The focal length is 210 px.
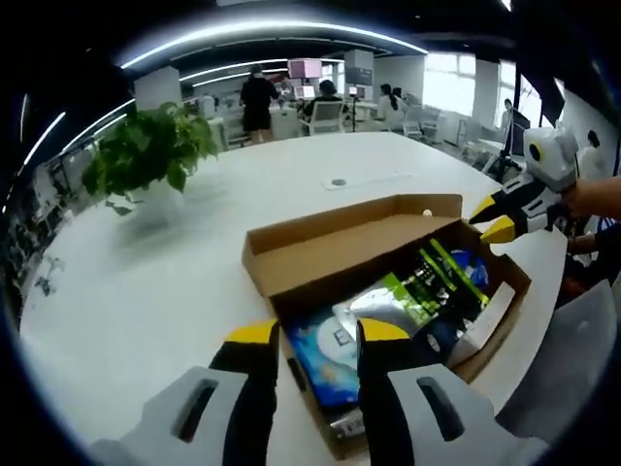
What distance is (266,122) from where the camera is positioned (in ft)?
8.051

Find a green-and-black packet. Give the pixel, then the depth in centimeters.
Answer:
(419, 284), 21.0 centimeters

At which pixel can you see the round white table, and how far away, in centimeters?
(147, 291), 26.3 centimeters

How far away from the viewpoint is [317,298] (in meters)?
0.202

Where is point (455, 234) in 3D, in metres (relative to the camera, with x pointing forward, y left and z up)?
(0.266, -0.212, -0.005)

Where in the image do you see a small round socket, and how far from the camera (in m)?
[338,181], 0.553 m

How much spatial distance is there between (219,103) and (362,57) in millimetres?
4387

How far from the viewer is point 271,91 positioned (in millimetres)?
2203

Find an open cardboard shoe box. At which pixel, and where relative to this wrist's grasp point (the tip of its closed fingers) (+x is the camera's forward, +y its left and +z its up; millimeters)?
[320, 253], offset (136, -6, 22)

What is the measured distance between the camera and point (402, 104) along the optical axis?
105.78 inches

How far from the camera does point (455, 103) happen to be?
11.266 feet

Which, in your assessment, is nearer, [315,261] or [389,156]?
[315,261]

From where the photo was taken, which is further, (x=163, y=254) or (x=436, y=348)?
(x=163, y=254)

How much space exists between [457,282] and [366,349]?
193 mm

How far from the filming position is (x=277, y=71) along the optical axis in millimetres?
4399

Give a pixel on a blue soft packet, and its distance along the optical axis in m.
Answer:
(325, 357), 0.176 m

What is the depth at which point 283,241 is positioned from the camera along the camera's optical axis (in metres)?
0.325

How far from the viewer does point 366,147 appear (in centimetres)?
83.6

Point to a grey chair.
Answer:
[577,354]

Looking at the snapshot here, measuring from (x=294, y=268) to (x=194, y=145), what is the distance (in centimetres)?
41.2

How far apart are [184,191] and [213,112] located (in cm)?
501.5

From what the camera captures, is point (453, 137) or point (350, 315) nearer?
point (350, 315)

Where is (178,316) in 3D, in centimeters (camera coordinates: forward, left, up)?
(23.4, 20.9, -12.8)
